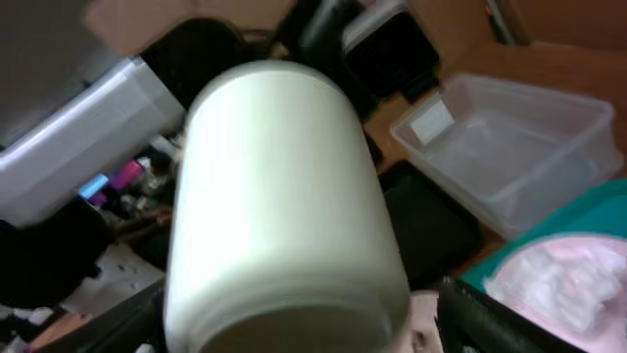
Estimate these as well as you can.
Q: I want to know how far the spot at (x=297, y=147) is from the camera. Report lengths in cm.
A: Close to 8.6 cm.
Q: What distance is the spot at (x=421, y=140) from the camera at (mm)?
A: 672 mm or so.
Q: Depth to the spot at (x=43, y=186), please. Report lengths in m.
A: I'd estimate 0.258 m.
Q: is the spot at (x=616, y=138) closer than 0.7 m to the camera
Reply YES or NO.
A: YES
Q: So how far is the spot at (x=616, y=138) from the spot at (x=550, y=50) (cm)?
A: About 32.5 cm apart.
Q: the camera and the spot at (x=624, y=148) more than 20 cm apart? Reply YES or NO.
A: YES
